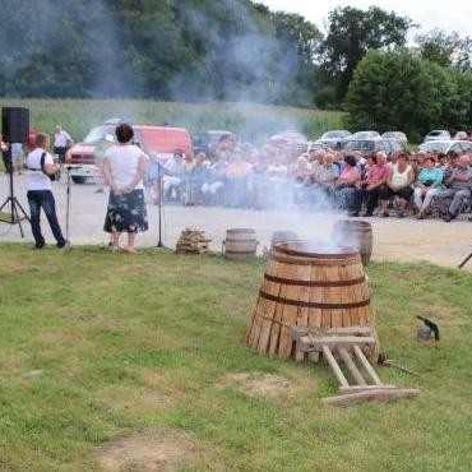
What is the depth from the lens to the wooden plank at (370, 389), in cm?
490.2
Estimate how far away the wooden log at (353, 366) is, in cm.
519.9
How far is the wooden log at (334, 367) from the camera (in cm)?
516.8
